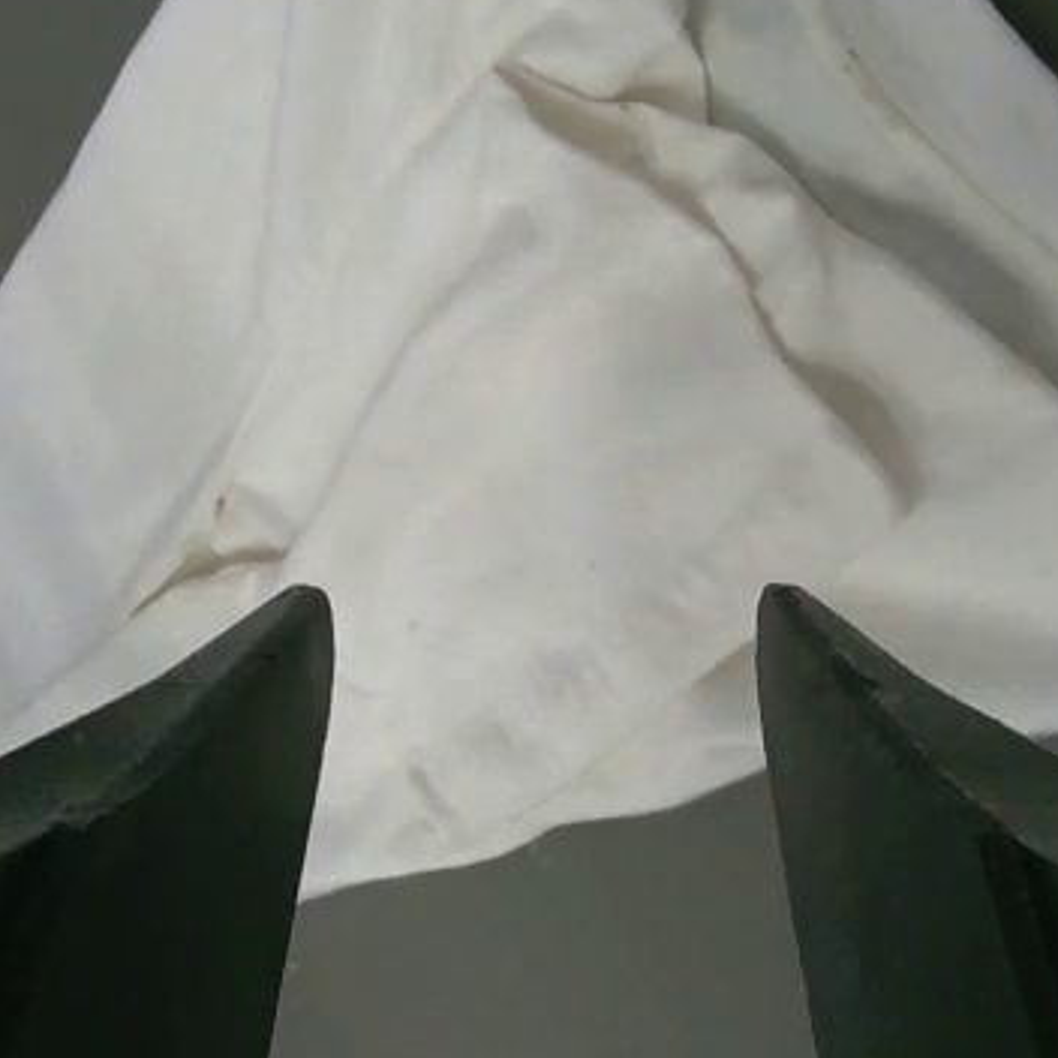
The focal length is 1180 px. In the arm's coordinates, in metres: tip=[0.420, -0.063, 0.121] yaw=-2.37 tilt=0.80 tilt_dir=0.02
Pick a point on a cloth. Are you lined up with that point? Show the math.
Cloth: at (575, 241)
Where the gripper would land if lowered straight down: (838, 422)
Offset right in the image ≈ -0.063 m
Offset up in the image ≈ 0.025 m
Image right, in the arm's axes = (cos(yaw), sin(yaw)) = (cos(-2.37), sin(-2.37)) = (-0.717, -0.697)
Image up, in the arm's axes = (-sin(yaw), cos(yaw)) = (0.697, -0.717)
Move = offset right · image right + offset up · image up = -0.063 · (-0.717, -0.697) + 0.025 · (0.697, -0.717) = (0.063, 0.026) m
Target = tip + move = (0.420, -0.063) + (0.063, 0.026) = (0.483, -0.037) m
Distance to move = √(0.063² + 0.026²) = 0.068 m
Lined up (within 0.02 m)? 0.068 ≥ 0.02, so no
